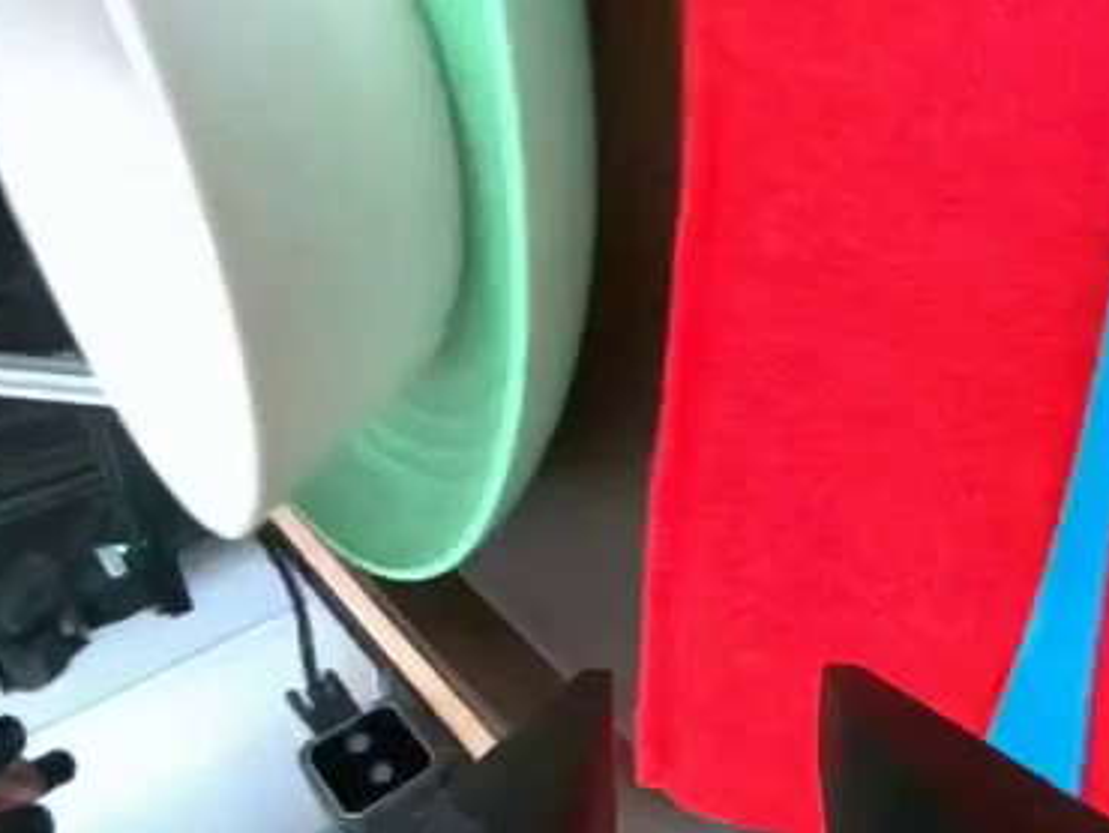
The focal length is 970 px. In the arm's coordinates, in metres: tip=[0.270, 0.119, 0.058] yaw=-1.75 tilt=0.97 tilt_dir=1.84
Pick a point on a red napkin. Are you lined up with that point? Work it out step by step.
Red napkin: pixel (918, 130)
Going straight down, the gripper lands at: (1004, 519)
Offset right in the image ≈ -0.027 m
Offset up in the image ≈ 0.046 m
Image right, in the arm's axes = (cos(yaw), sin(yaw)) = (cos(-1.75), sin(-1.75)) = (-0.178, -0.984)
Image up, in the arm's axes = (-sin(yaw), cos(yaw)) = (0.984, -0.178)
Move = offset right * image right + offset up * image up = -0.027 * (-0.178, -0.984) + 0.046 * (0.984, -0.178) = (0.050, 0.018) m
Target = tip + move = (0.270, 0.119) + (0.050, 0.018) = (0.320, 0.137) m
Length of the move = sqrt(0.050^2 + 0.018^2) = 0.053 m
Lined up (within 0.02 m)? 0.053 >= 0.02, so no
